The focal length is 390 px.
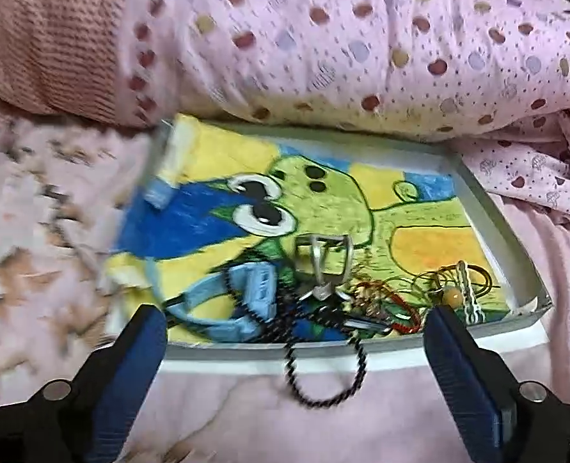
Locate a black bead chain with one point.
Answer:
(322, 390)

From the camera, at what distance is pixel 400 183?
439 mm

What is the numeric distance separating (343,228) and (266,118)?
5.50 inches

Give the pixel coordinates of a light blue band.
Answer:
(219, 307)

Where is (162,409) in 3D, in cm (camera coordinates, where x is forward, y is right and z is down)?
(21.6, -7.5, 11.0)

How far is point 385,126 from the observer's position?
397 millimetres

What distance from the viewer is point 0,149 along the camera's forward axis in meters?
0.334

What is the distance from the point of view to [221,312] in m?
0.274

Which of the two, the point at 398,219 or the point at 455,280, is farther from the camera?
the point at 398,219

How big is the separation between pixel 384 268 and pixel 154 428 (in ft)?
0.754

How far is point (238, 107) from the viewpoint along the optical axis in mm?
373

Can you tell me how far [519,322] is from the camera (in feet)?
0.952

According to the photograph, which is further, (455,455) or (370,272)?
(370,272)

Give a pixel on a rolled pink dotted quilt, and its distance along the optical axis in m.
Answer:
(354, 32), 0.334 m

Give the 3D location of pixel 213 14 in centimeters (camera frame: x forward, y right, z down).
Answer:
(31.7, -6.7, -19.8)

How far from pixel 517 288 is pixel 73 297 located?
0.390m

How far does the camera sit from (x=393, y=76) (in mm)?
346

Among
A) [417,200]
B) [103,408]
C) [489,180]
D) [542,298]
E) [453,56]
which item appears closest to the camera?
[103,408]

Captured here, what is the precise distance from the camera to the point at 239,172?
15.56 inches

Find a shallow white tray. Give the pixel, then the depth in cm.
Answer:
[504,224], 37.0 cm

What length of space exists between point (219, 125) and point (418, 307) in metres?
0.264
